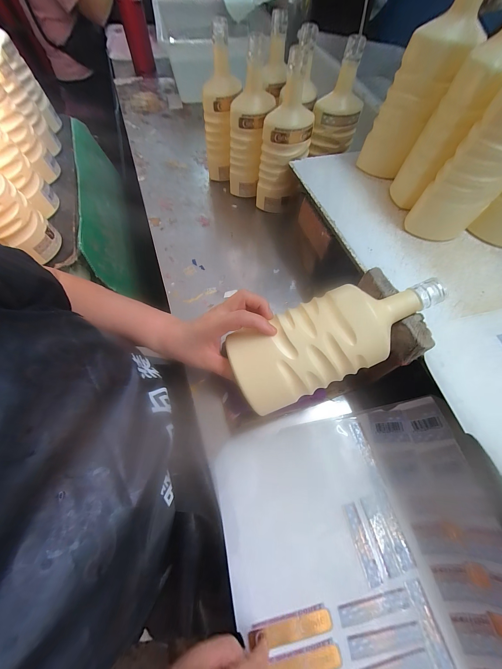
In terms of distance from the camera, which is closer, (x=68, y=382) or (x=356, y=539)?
(x=68, y=382)

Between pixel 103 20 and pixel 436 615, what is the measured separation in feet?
5.157

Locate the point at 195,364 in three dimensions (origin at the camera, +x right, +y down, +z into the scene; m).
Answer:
(-0.069, 0.037, 0.302)

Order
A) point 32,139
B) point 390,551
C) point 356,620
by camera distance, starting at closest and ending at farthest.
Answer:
point 356,620
point 390,551
point 32,139

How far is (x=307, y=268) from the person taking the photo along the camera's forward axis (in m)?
0.470

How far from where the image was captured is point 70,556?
16.6 cm

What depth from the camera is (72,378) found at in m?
0.217

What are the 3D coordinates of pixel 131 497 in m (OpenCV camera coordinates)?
(-0.099, 0.135, 0.201)

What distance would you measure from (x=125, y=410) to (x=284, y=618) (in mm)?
292

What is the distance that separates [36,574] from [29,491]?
0.049 meters

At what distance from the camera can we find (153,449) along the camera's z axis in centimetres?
23.8

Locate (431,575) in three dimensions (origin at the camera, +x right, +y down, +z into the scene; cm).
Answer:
(21.4, 28.6, 28.9)

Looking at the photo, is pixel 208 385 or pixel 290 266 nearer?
pixel 208 385

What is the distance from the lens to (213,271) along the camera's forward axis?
486 mm

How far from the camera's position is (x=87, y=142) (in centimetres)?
67.5

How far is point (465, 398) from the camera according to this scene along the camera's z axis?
26.4cm

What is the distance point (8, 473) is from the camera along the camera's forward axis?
0.154 metres

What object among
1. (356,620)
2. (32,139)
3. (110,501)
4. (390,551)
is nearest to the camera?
(110,501)

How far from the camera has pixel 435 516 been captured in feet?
0.960

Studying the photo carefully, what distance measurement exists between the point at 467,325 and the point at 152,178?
696 millimetres

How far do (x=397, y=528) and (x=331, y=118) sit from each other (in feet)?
2.198

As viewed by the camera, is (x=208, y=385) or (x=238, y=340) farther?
(x=208, y=385)

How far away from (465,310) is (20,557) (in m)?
0.495
